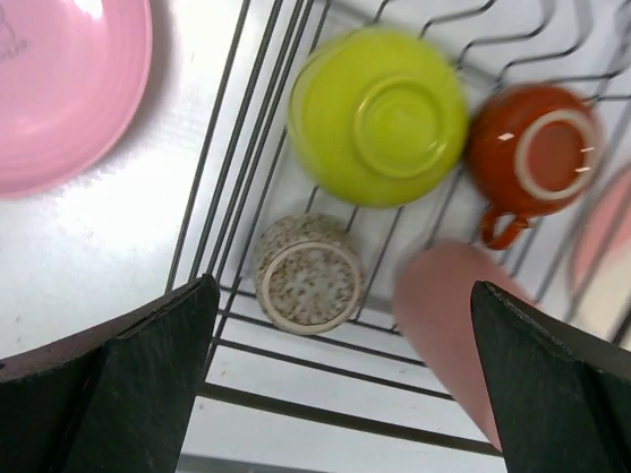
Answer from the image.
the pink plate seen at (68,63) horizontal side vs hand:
left
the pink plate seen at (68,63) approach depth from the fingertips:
15 cm
